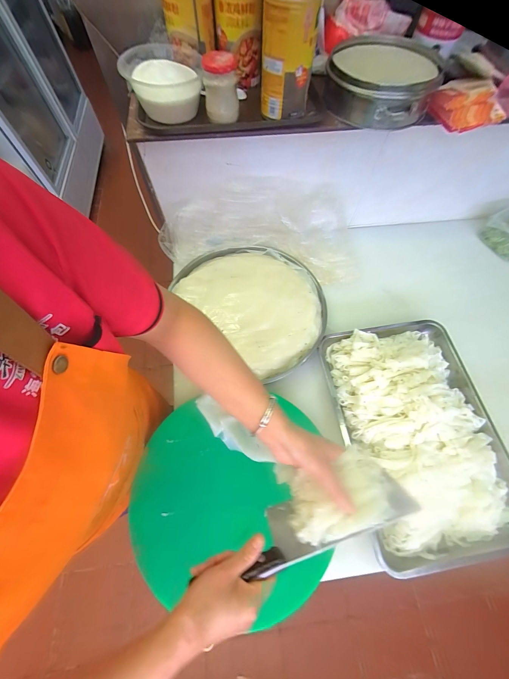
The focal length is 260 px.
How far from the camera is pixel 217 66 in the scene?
45.3cm

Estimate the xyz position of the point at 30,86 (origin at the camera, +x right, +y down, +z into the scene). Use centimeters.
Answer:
(-121.5, -137.4, 139.6)

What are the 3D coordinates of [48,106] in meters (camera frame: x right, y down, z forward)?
(-1.183, -1.339, 1.479)

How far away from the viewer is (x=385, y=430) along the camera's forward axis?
0.541 meters

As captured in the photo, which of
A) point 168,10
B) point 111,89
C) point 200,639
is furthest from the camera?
point 111,89

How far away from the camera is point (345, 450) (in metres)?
0.402

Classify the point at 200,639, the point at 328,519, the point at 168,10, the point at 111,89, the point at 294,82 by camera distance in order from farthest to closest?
the point at 111,89 > the point at 168,10 > the point at 294,82 > the point at 328,519 > the point at 200,639

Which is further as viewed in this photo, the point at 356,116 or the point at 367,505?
the point at 356,116

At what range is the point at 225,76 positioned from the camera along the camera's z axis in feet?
1.486

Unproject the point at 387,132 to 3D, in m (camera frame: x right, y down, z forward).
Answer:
(0.285, -0.442, 0.549)

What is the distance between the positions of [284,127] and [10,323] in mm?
619

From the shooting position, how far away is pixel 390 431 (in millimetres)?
538

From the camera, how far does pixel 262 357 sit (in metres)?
0.603

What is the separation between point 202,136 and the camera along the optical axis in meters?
0.540

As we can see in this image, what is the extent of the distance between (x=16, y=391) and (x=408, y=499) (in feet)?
1.496

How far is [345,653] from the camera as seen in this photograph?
38.57 inches

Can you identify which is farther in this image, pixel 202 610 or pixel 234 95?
pixel 234 95

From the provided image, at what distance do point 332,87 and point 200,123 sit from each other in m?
0.280

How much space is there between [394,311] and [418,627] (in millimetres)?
1244

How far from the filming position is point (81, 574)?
1.070 metres

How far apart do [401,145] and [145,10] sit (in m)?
0.626

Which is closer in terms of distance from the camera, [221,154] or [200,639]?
[200,639]

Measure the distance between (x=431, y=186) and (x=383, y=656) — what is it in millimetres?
1654
